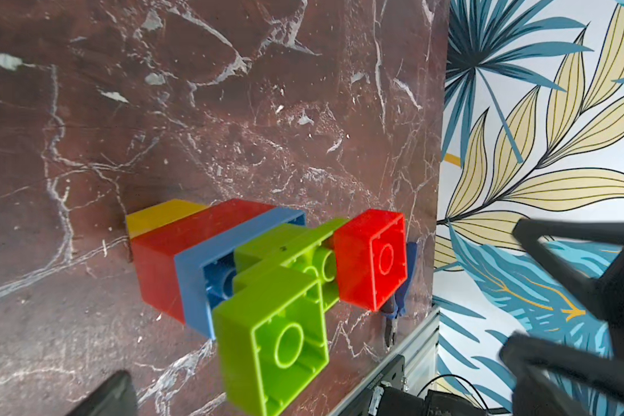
- tool tip to the green toy block near [252, 276], distance please
In cm, please. Digits only.
= 5.4
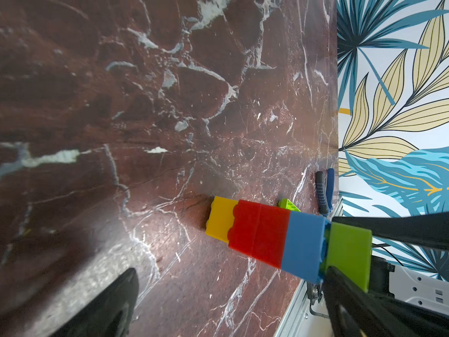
- tool tip to the red block near [268, 236], distance please
In cm, please. Digits only.
= 3.4
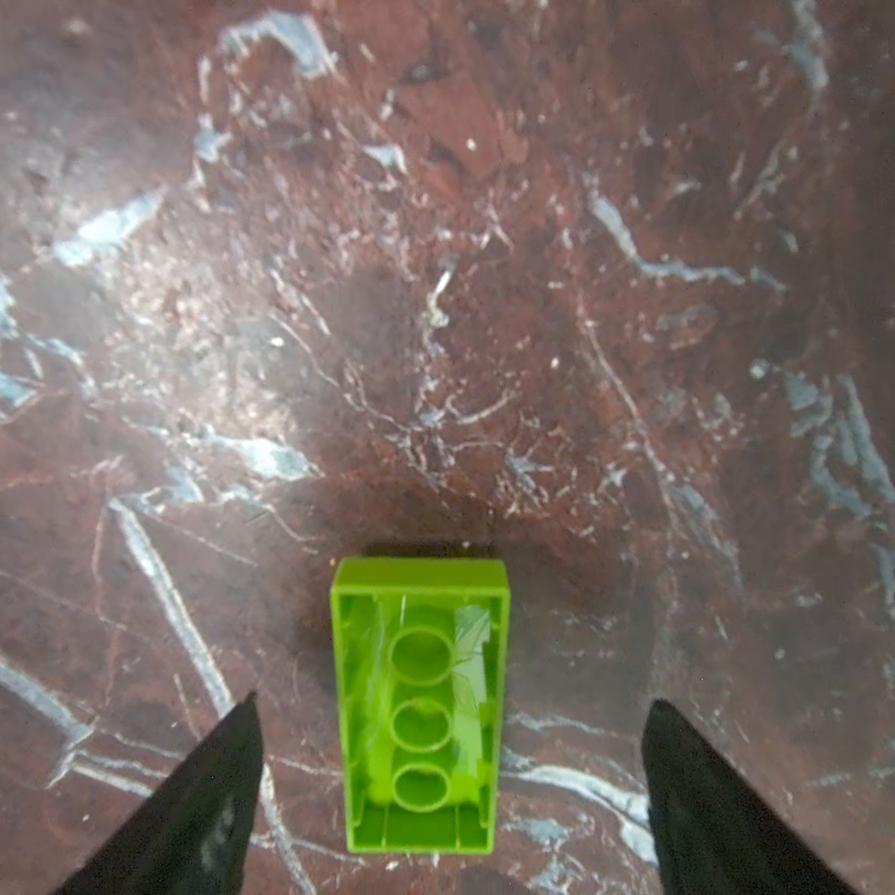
- tool tip to the loose green brick, distance please
In cm, please. Digits only.
= 1.0
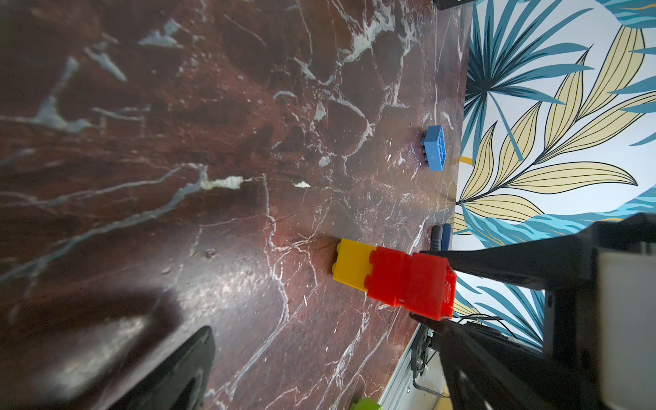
- tool tip to the blue brick, distance please
In cm, please. Digits only.
= 32.4
